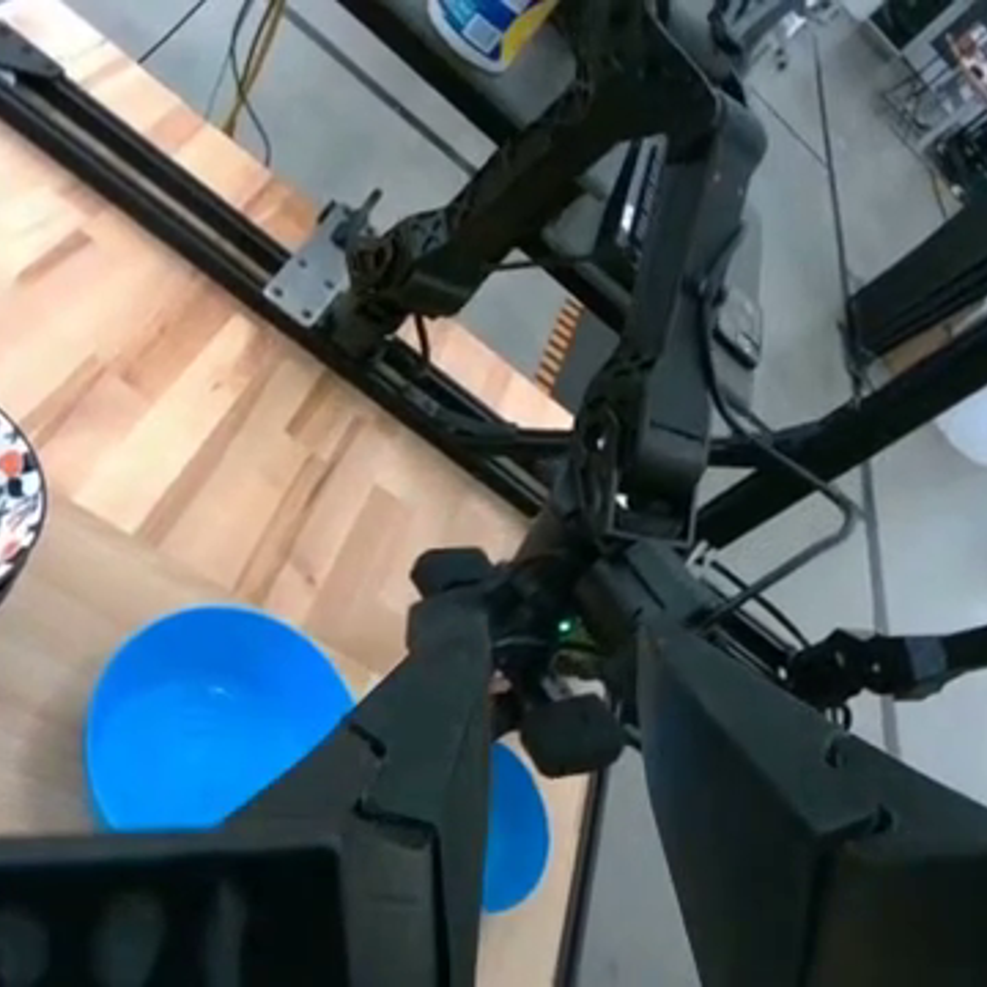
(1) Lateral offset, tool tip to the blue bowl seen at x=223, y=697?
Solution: Close to 13.9 centimetres left.
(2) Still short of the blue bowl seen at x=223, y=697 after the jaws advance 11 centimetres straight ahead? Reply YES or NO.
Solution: YES.
